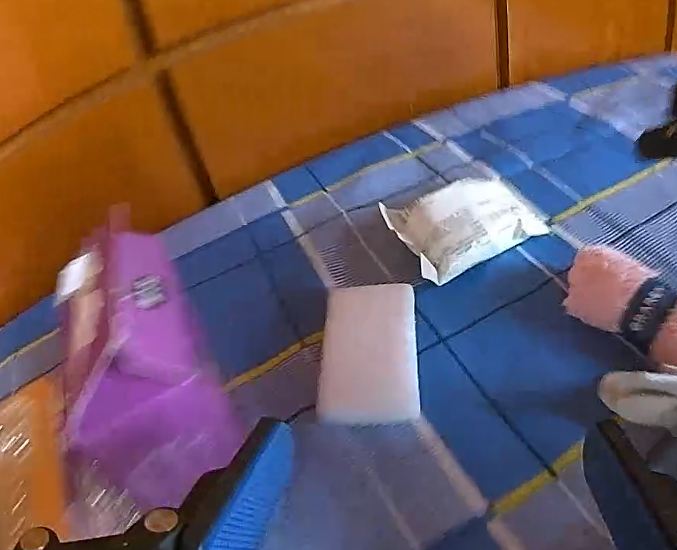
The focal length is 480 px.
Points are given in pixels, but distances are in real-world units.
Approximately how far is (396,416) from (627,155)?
0.341 metres

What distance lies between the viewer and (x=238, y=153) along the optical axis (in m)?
0.477

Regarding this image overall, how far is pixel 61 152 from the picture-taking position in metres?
0.392

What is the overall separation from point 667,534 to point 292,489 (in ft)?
0.704

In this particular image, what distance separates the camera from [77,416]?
0.151 m

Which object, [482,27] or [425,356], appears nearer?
[425,356]

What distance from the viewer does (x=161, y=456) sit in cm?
17.6

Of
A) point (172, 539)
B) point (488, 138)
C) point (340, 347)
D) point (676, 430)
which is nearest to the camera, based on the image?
point (172, 539)

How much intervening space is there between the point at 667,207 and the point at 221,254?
1.260ft

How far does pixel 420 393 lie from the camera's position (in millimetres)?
268

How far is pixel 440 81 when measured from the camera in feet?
1.697

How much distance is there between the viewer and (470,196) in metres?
0.332

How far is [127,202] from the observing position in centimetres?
45.2

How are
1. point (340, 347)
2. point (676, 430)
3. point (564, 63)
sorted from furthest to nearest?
point (564, 63) → point (340, 347) → point (676, 430)

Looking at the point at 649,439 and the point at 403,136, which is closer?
the point at 649,439

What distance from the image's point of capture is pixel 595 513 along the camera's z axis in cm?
18.7

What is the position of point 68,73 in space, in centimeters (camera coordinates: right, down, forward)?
(-25.3, -17.8, 35.4)

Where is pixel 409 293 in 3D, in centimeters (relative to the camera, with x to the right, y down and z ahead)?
(4.6, 1.2, 30.6)

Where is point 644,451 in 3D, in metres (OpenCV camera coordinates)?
(0.157, 0.094, 0.200)

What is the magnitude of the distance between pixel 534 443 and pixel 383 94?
0.403 meters

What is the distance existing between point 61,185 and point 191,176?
0.139m

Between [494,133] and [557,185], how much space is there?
0.105 m

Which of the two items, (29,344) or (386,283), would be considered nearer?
(386,283)
